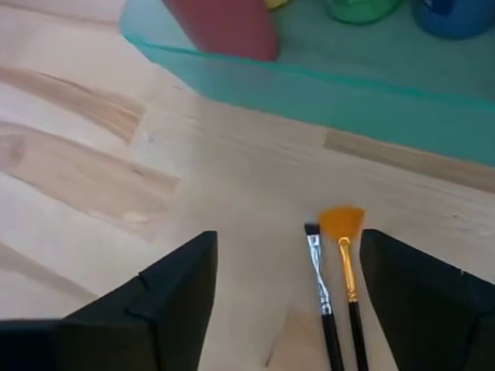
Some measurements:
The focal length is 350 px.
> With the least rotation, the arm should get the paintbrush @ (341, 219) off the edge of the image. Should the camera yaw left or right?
Left.
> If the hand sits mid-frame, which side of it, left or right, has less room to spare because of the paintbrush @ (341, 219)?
Right.
